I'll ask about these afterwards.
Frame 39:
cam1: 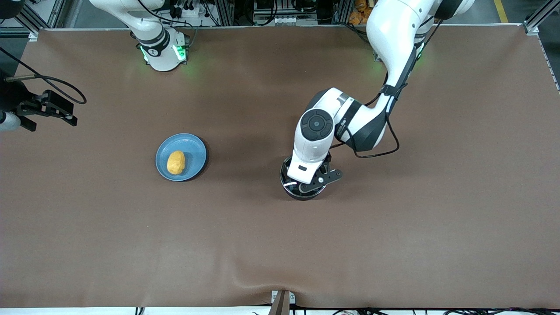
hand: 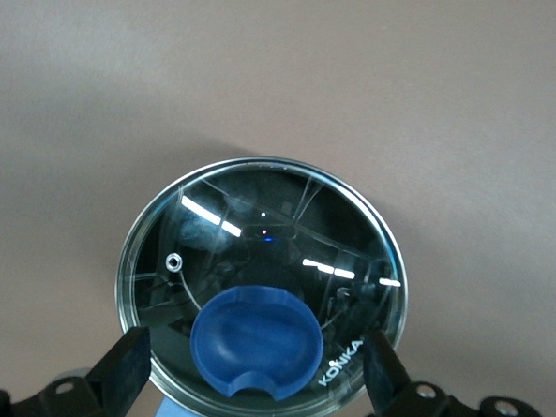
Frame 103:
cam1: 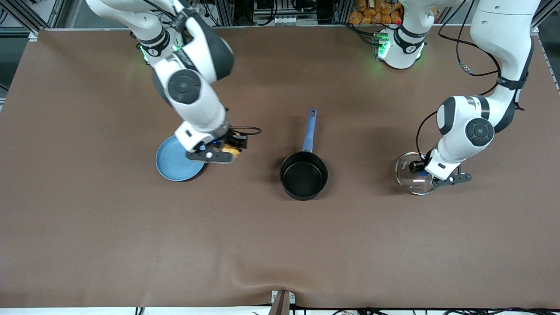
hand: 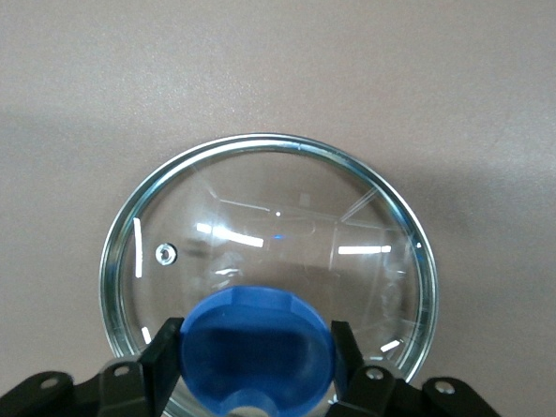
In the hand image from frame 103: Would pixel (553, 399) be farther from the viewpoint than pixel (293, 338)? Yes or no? Yes
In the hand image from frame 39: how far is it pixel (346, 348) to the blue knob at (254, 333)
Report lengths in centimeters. 8.5 cm
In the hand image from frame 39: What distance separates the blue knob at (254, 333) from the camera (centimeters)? 16.9 cm
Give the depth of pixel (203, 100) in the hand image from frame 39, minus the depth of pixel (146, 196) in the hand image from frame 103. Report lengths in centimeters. 9.1 cm
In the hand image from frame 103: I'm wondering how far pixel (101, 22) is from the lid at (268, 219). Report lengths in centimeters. 12.8 cm
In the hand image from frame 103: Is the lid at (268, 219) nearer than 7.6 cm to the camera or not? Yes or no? No
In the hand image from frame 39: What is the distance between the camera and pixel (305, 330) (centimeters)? 16.4 cm
